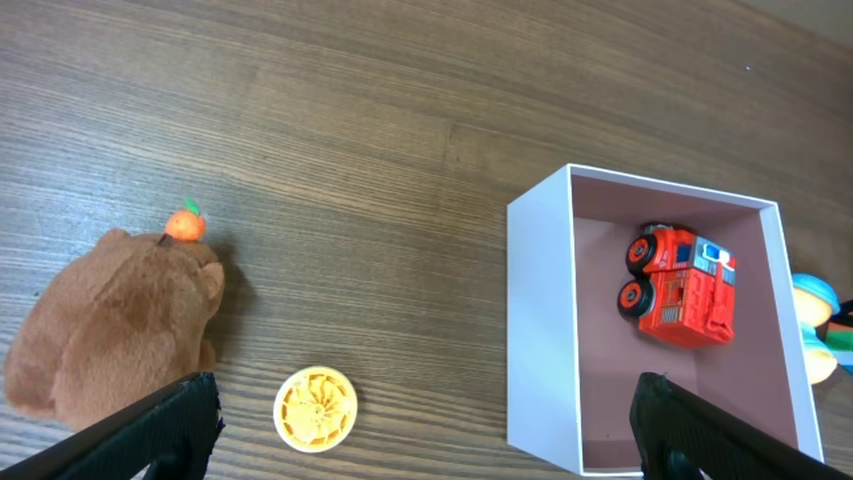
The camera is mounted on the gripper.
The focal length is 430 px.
Would the red toy truck be left of centre in a horizontally flipped copy of this image?
yes
To make the brown plush bear's bounding box enclose the red toy truck as well, do you extend it on the left or right side?
right
If tape were laid horizontally from the left edge of the picture, which would it reach only using more tape, the yellow disc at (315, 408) or the brown plush bear?
the yellow disc
Would the yellow disc have a smaller row number than the red toy truck in an image array where row 0 is the top?
no
